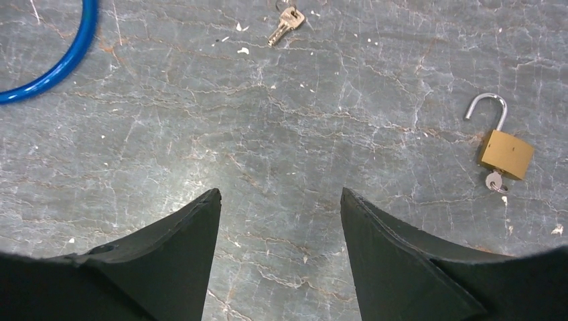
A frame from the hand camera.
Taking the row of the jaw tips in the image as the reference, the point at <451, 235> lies below it.
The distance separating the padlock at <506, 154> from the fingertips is 20.9 cm.
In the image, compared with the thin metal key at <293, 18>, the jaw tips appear lower.
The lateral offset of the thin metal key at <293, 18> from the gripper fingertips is 1.1 cm to the right.
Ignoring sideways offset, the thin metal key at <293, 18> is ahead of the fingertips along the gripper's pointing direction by 19.7 cm.
